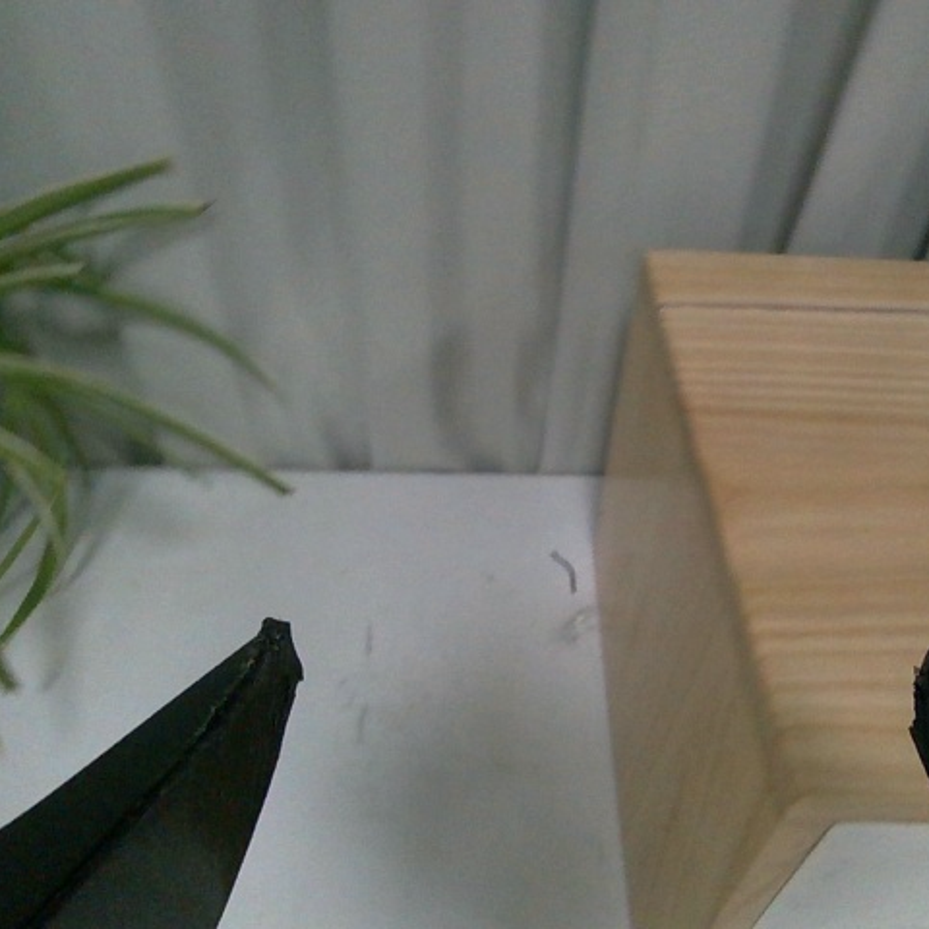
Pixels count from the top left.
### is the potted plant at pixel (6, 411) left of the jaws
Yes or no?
yes

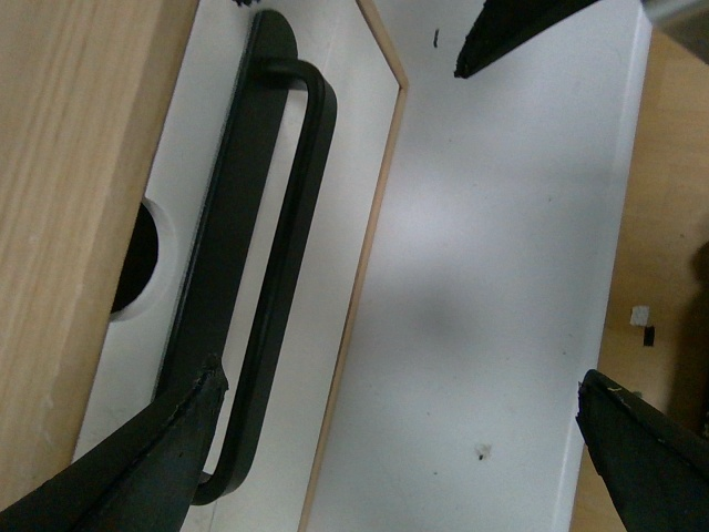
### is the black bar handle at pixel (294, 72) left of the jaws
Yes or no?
yes

